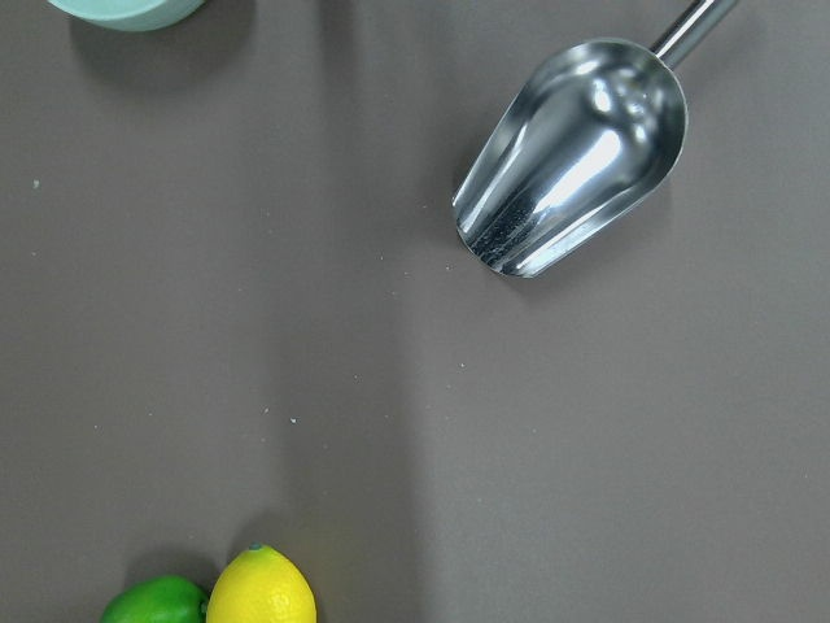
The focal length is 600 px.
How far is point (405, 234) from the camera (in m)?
0.392
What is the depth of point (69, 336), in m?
0.418
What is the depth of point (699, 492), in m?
0.371
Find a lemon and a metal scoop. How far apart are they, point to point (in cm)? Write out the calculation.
Lemon: at (261, 589), depth ≈ 35.3 cm
Metal scoop: at (589, 136), depth ≈ 35.5 cm
Difference in the image plane ≈ 33.0 cm
Depth difference = 35.5 - 35.3 = 0.2 cm
Straight-line distance = √(difference in the image plane² + depth difference²) = √(33.0² + 0.2²) = 33.0 cm
